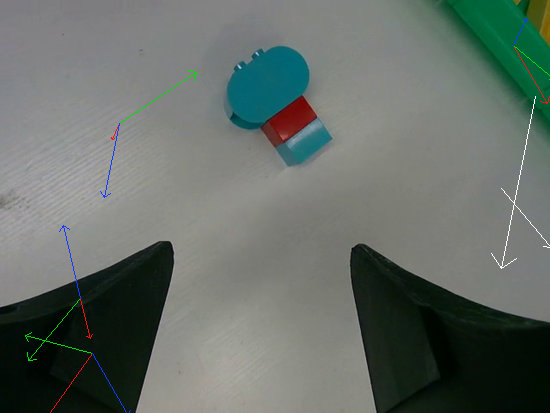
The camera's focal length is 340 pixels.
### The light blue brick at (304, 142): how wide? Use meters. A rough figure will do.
roughly 0.02 m

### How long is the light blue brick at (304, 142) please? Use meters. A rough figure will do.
roughly 0.04 m

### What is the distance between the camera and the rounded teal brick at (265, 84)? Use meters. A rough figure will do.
roughly 0.23 m

